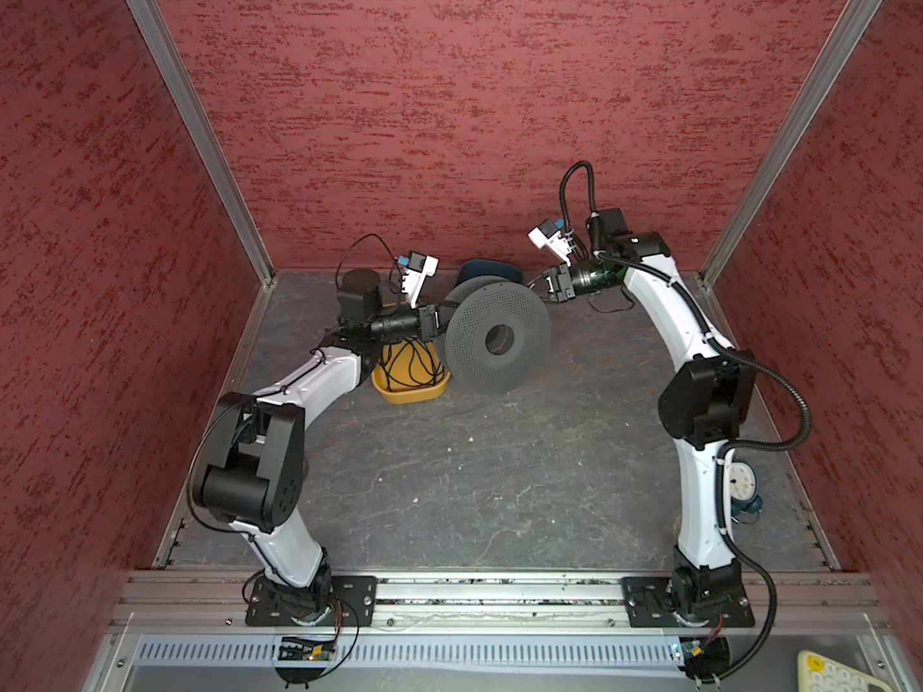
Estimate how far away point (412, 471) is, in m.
0.904
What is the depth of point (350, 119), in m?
0.938
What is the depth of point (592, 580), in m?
0.793
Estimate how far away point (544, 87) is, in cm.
88.0
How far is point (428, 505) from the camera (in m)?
0.863
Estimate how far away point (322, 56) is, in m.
0.843
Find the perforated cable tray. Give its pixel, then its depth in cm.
(425, 651), 72.1 cm
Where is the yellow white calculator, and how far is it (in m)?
(821, 679), 0.679 m
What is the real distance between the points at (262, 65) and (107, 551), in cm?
87.0
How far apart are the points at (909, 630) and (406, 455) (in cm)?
84.8
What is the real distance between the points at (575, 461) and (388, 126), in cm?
77.1
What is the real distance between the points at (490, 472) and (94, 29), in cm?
97.4
